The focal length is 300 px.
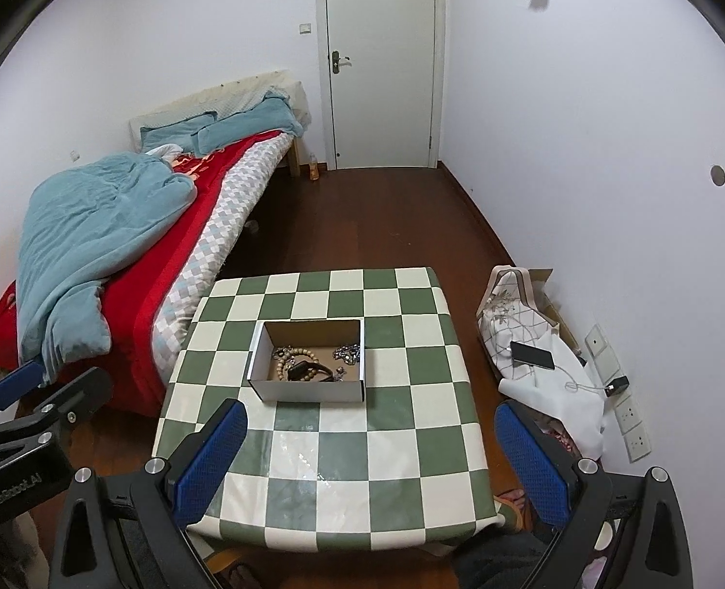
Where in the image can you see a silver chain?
[349, 352]

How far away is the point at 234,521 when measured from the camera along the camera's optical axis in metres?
0.306

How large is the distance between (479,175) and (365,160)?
1060 mm

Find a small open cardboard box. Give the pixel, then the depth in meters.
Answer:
[310,392], 0.428 meters

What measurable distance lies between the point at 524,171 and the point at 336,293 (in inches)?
39.96

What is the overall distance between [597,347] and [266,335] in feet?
2.957

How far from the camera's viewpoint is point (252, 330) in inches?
22.39

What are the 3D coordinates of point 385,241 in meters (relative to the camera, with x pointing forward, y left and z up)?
(1.543, -0.116, 0.278)

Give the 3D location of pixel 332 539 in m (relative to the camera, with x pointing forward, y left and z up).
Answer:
(0.296, 0.043, -0.323)

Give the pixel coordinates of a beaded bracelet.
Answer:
(285,355)

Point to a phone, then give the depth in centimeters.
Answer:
(532, 355), 75.9 centimeters

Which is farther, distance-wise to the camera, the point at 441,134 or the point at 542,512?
the point at 441,134

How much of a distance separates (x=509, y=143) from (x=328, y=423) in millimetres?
1365

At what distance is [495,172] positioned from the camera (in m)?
1.344

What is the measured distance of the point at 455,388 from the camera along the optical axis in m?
0.462

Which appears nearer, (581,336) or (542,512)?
(542,512)

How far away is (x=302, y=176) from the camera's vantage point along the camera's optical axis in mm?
2273

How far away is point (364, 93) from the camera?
187.4 centimetres

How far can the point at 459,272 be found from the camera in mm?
1358

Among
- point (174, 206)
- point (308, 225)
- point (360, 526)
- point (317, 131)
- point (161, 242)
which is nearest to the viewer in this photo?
point (360, 526)

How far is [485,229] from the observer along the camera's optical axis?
154.8 cm
